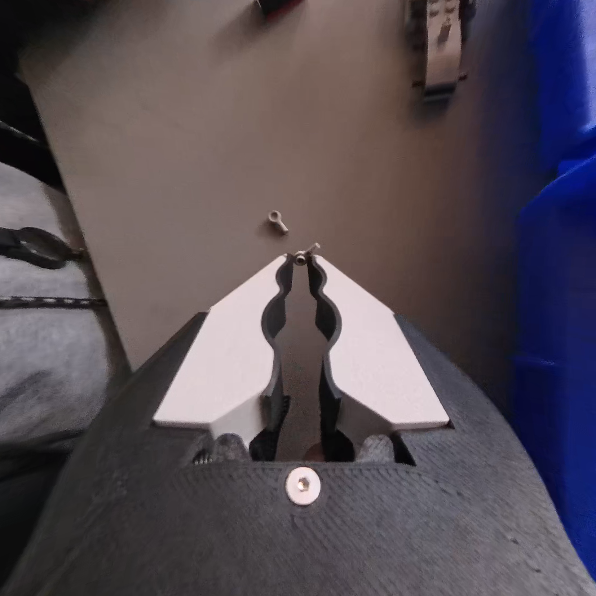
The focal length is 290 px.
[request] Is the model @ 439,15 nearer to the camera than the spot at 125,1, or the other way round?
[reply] the model @ 439,15
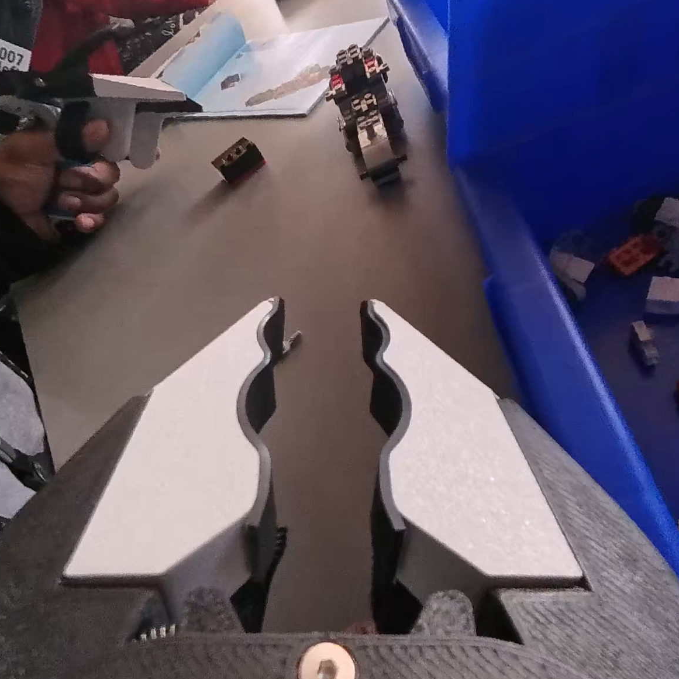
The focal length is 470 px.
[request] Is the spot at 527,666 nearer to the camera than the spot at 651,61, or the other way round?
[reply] the spot at 527,666
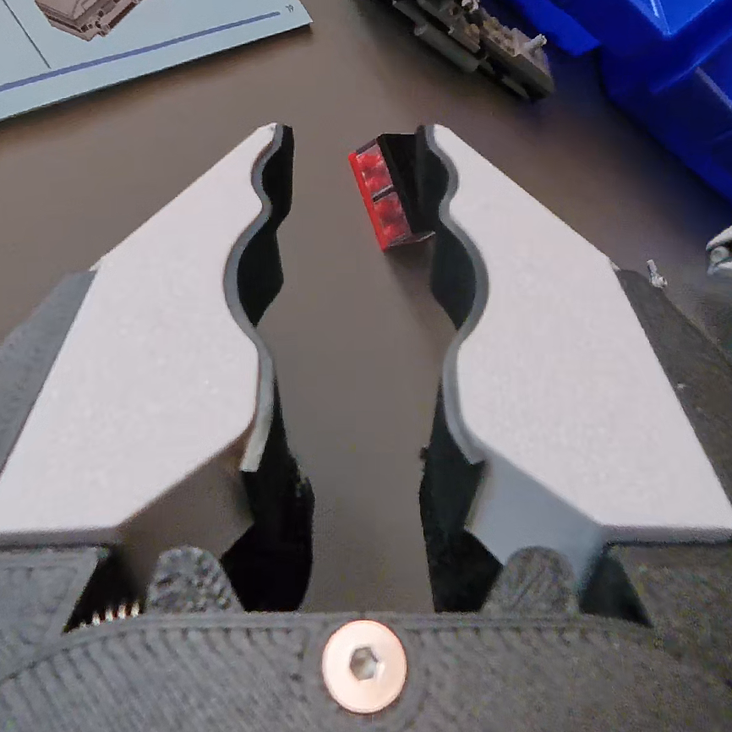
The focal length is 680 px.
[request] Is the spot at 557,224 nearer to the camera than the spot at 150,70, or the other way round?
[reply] the spot at 557,224
